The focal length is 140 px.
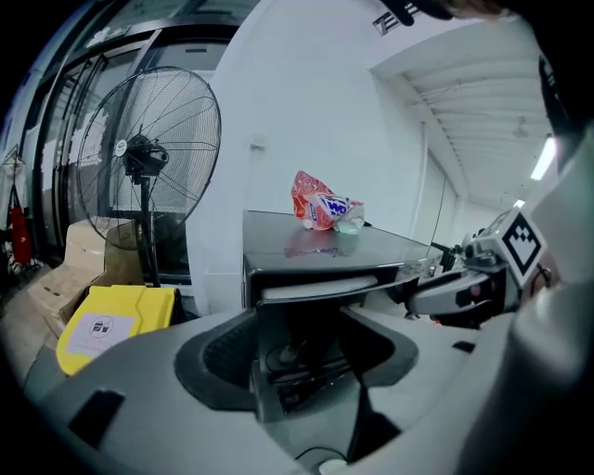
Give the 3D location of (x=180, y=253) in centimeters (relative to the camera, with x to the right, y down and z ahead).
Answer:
(-113.8, 15.3, 111.6)

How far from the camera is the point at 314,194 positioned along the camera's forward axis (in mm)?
379

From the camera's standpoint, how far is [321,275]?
0.12 metres

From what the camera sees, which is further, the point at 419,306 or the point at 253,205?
the point at 253,205

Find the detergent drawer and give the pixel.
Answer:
(319,286)

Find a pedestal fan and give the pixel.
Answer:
(149, 157)

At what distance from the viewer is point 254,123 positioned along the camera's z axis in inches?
26.46

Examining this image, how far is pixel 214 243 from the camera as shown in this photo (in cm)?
78.3

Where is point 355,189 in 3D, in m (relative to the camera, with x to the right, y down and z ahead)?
(0.464, -0.394, 1.059)

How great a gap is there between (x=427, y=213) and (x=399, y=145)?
4.016ft

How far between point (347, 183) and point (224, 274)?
3.439ft

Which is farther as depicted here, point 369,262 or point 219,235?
point 219,235

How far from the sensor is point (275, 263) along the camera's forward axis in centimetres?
12.2

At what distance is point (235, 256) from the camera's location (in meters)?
0.86

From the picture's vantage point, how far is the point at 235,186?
0.75 metres

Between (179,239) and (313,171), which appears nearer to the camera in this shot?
(313,171)

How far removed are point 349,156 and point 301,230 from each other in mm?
1022

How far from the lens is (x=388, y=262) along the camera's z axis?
0.15 metres

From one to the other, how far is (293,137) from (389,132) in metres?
1.03
